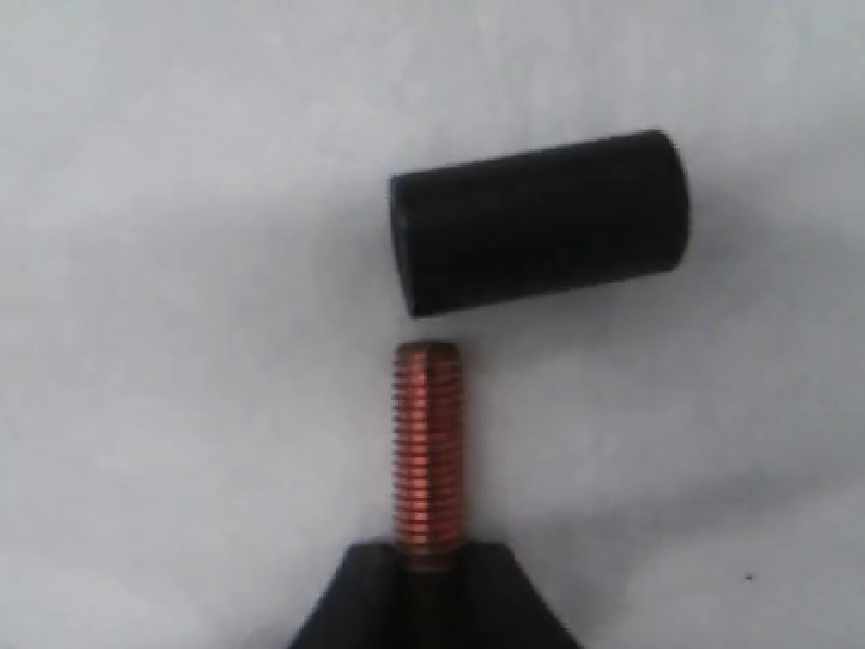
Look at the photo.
the copper bolt at (428,368) real-world length: 2.9 cm
the copper bolt at (428,368) z distance from camera: 11.1 cm
